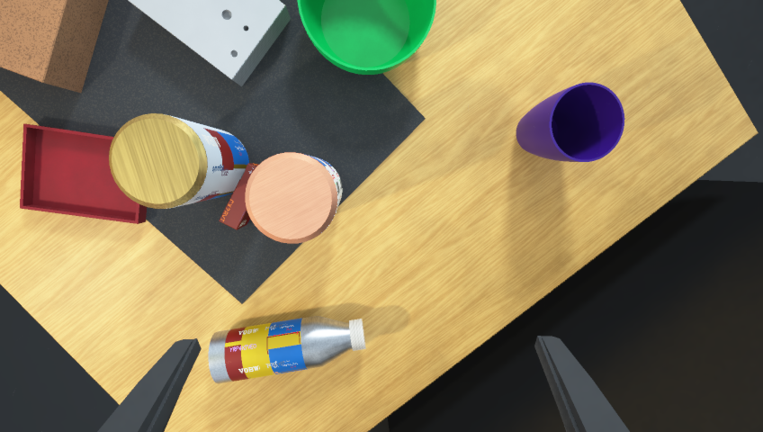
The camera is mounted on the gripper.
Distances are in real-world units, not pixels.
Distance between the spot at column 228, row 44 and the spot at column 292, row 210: 17.8 cm
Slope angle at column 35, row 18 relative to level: 0°
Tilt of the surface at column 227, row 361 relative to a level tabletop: 12°
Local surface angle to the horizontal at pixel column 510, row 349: 90°
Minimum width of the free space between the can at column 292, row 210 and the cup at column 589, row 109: 17.7 cm
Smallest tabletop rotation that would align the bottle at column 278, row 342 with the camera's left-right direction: 8°
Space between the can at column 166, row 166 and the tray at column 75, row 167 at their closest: 2.9 cm
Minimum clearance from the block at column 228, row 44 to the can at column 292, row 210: 8.6 cm
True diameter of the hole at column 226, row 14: 0.9 cm
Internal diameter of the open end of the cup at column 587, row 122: 6.0 cm
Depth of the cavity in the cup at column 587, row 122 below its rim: 8.6 cm
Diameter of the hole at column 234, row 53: 0.6 cm
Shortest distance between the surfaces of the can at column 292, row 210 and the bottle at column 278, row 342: 9.4 cm
